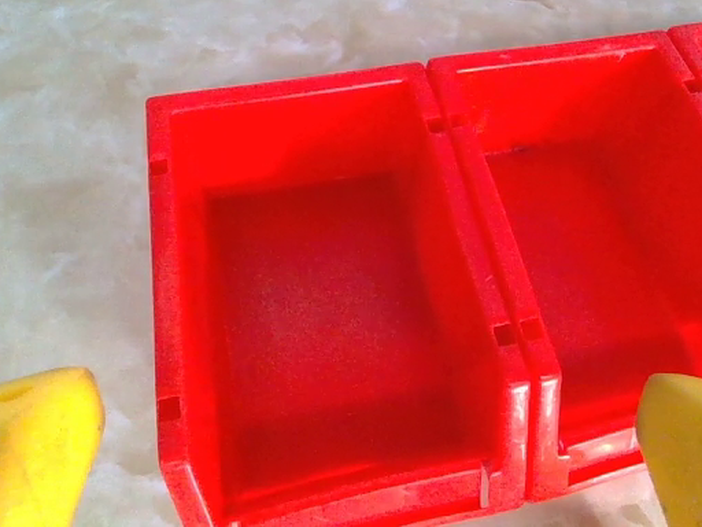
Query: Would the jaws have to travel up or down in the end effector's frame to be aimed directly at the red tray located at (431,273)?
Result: Down.
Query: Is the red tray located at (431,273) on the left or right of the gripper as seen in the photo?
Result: Right.
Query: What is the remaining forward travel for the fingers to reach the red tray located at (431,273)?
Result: Approximately 14cm.
